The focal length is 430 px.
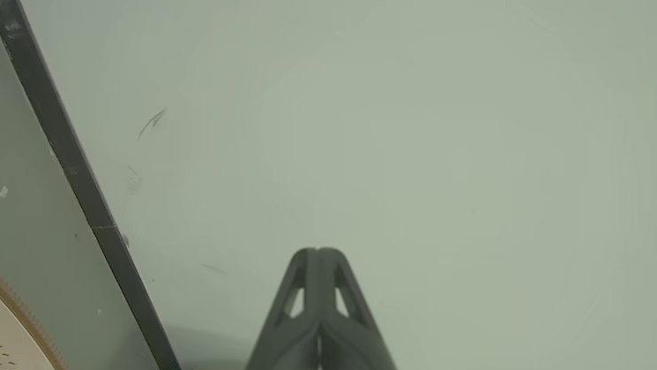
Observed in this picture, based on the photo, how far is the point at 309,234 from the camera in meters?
0.657

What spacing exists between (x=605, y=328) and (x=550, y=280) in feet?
0.406

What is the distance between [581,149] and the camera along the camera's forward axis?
53.3 centimetres

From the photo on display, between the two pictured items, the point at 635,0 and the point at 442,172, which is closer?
the point at 635,0

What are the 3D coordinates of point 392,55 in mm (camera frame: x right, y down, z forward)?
(78, -157, 532)

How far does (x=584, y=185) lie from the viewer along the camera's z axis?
55.4cm

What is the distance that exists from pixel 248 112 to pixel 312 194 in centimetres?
14.6

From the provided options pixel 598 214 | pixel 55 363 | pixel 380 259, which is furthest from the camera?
pixel 380 259

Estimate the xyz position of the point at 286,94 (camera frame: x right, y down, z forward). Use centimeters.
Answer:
(-5.5, -11.7, 56.9)

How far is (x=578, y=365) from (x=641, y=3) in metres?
0.536

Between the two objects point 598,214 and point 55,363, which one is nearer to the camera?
point 55,363

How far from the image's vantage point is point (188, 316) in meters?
0.762

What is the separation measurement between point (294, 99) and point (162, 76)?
7.01 inches

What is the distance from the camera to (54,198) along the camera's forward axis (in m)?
0.625

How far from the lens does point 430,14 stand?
1.666 ft

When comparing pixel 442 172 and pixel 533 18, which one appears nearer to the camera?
pixel 533 18

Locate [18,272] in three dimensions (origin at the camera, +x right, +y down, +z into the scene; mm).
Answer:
(-404, 114, 549)

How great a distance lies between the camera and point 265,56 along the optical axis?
1.807 feet

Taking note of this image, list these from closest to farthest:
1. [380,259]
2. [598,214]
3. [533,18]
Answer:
1. [533,18]
2. [598,214]
3. [380,259]

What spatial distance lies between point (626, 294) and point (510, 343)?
18.5cm

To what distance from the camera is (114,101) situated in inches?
23.56

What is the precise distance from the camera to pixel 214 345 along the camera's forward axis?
0.786 m

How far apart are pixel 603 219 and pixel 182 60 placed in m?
0.590
